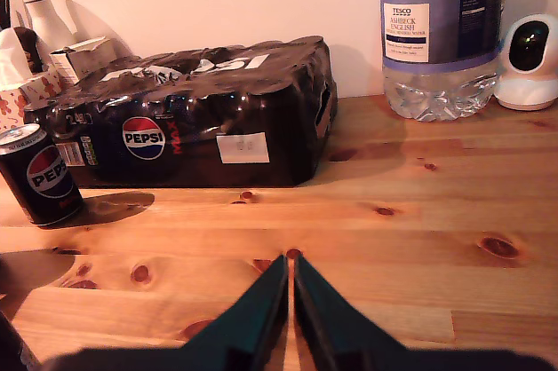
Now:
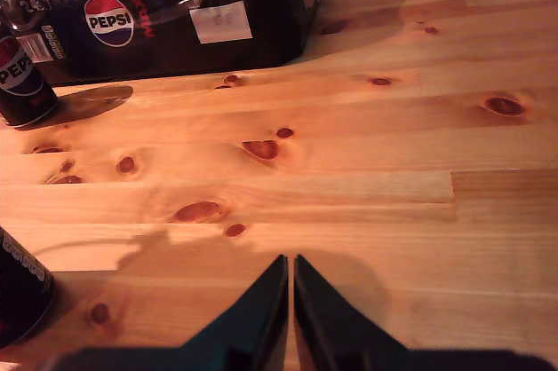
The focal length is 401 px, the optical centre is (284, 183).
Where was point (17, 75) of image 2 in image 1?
[51, 180]
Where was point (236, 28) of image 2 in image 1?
[256, 153]
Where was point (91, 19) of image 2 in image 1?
[127, 135]
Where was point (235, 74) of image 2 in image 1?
[250, 190]
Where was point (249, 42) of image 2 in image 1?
[266, 165]
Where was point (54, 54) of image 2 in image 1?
[87, 161]
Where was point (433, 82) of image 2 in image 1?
[432, 216]
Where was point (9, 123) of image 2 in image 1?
[34, 221]
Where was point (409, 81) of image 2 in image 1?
[410, 213]
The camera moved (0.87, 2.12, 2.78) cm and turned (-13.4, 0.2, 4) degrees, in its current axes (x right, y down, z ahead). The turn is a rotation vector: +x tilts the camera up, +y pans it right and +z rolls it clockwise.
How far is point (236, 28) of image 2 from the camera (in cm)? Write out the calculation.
Same point in image 1: (256, 153)
Lens distortion: small
Corrected for the turn = (256, 153) rotated by (13.4, -0.2, -4) degrees = (248, 57)
Disparity in y = 57 - 28 = 29 px
Pixels from centre = 57 - 183 = -126 px
Depth = (focal length * move down - pixels from centre * move ahead) / disparity = (401 * 2.12 - (-126) * 2.78) / 29 = (850.12 - (-350.28)) / 29 = 1200.4 / 29 = 41.4 cm
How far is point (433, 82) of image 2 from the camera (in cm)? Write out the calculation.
Same point in image 1: (432, 216)
Lens distortion: small
Corrected for the turn = (432, 216) rotated by (13.4, -0.2, -4) degrees = (431, 111)
Disparity in y = 111 - 82 = 29 px
Pixels from centre = 111 - 183 = -72 px
Depth = (focal length * move down - pixels from centre * move ahead) / disparity = (401 * 2.12 - (-72) * 2.78) / 29 = (850.12 - (-200.16)) / 29 = 1050.28 / 29 = 36.2 cm
